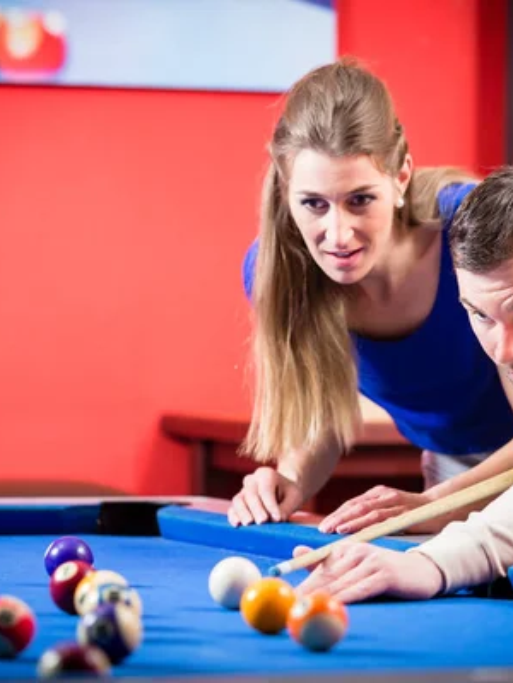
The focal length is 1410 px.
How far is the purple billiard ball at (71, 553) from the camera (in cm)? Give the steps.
Edge pixels: (43, 563), (91, 550)
Real span ~ 7.1 cm
Span in the image = sqrt((91 - 43)**2 + (563 - 550)**2) = 50 px
Distance = focal length * real span / span in the image = 1410 * 7.1 / 50 = 200.2 cm
